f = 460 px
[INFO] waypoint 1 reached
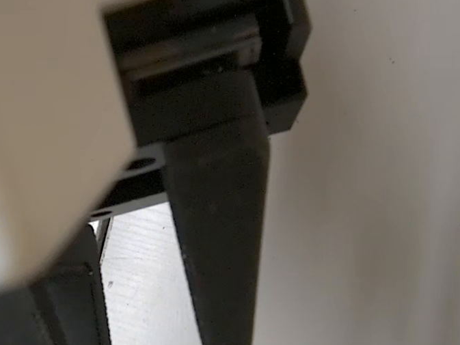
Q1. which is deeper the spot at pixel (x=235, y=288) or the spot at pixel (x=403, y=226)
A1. The spot at pixel (x=403, y=226).

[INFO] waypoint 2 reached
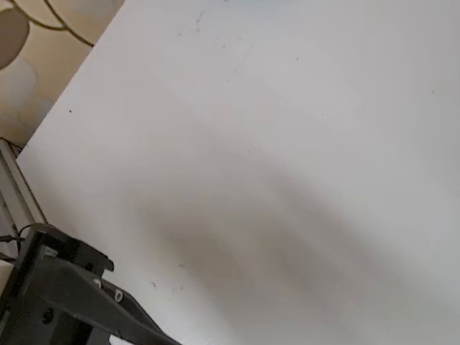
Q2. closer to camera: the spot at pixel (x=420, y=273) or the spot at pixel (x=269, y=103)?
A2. The spot at pixel (x=420, y=273).

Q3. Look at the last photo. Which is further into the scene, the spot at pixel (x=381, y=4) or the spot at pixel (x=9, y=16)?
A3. The spot at pixel (x=9, y=16).

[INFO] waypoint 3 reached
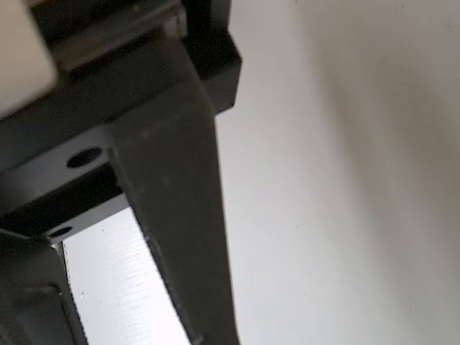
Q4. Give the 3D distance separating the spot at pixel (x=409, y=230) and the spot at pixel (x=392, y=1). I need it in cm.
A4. 13.9 centimetres.

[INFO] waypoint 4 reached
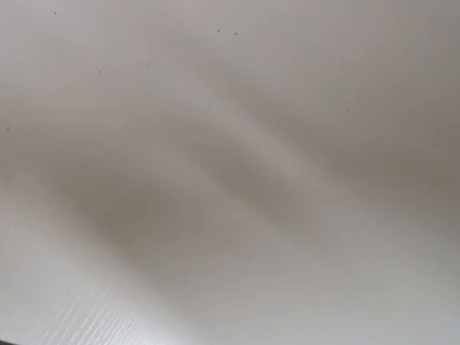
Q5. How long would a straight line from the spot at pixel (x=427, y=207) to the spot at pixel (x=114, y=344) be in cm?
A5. 16.5 centimetres.

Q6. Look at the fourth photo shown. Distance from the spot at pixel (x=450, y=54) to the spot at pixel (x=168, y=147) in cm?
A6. 13.4 centimetres.

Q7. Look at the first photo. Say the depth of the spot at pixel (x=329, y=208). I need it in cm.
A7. 28.0 centimetres.

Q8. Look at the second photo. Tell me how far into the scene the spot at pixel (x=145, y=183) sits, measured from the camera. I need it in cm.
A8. 46.8 centimetres.

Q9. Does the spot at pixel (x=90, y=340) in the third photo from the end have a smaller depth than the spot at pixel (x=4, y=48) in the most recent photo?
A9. Yes.

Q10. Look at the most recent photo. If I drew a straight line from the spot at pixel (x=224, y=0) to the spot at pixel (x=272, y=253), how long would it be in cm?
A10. 12.4 centimetres.

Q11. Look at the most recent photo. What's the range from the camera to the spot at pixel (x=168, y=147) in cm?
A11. 24.7 centimetres.

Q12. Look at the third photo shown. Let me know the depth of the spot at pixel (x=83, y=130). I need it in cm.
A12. 9.1 centimetres.

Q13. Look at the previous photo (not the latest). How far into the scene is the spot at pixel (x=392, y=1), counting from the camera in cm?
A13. 33.3 centimetres.

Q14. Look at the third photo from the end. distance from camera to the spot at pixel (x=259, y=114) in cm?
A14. 43.1 centimetres.

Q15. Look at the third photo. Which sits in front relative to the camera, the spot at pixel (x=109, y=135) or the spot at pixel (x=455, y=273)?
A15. The spot at pixel (x=109, y=135).

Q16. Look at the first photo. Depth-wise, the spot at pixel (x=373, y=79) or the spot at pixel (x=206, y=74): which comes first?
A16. The spot at pixel (x=206, y=74).

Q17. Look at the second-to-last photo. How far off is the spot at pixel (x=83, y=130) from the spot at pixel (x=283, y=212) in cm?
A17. 22.7 centimetres.

